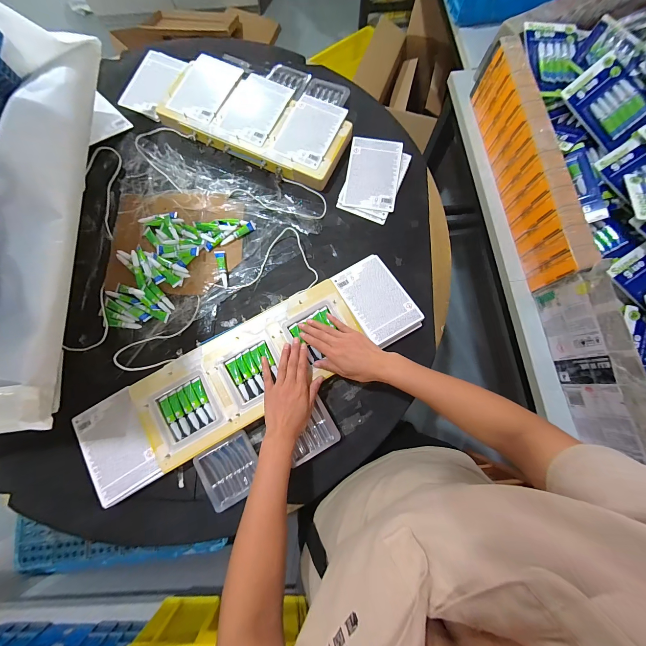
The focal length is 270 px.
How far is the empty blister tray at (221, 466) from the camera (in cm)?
48.8
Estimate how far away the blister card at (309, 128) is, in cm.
61.5
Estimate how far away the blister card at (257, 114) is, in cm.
62.7
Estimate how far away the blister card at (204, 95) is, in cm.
63.3
